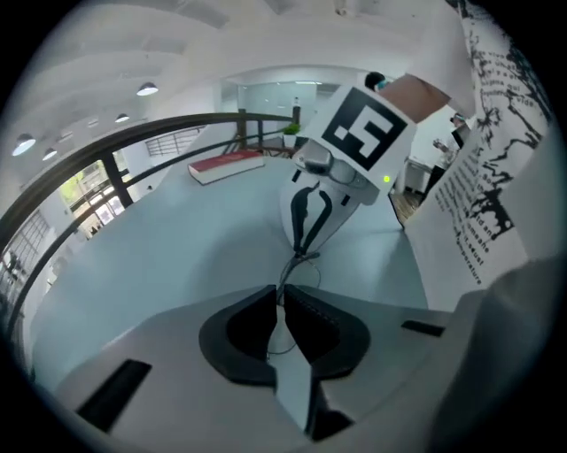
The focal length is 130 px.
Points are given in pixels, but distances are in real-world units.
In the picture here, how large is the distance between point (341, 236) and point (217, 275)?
0.728 ft

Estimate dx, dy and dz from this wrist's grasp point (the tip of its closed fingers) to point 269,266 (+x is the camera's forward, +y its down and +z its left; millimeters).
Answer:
(80, 13, 27)

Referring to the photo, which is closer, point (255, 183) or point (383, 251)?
point (383, 251)

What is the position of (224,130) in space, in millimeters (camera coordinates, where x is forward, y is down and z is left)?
(2741, -2252, 1414)

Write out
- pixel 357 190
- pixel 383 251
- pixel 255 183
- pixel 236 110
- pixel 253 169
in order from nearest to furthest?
pixel 357 190
pixel 383 251
pixel 255 183
pixel 253 169
pixel 236 110

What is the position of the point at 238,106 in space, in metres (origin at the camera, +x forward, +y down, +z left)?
(3.704, -4.089, 1.536)

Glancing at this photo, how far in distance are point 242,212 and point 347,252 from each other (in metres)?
0.228

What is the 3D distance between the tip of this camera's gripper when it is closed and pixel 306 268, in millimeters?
85

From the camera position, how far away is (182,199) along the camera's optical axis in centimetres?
33.8

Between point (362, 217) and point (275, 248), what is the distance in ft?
0.725

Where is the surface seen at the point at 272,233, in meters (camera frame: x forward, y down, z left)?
(0.245, 0.021, 0.018)

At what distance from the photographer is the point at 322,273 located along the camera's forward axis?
0.595 ft

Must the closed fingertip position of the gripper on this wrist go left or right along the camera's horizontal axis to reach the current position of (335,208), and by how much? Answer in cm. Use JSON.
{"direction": "right", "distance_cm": 5.8}

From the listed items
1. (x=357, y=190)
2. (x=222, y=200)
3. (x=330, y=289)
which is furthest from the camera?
(x=222, y=200)

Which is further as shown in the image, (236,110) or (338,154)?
(236,110)

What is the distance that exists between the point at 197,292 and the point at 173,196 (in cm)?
35.5

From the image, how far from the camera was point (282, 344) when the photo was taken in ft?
0.398

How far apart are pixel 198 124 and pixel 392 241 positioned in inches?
41.92

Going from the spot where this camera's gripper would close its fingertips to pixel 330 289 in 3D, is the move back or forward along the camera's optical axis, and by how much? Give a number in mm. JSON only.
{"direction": "forward", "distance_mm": 52}

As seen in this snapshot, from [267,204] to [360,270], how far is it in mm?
236

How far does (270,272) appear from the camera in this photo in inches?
7.23

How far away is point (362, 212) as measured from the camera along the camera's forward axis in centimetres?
30.4

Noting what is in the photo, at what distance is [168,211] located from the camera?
11.47 inches

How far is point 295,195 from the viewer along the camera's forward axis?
17.4cm

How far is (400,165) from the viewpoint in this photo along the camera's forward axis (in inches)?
3.26

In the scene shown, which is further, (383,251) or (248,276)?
(383,251)

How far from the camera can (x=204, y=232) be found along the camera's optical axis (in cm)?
24.1
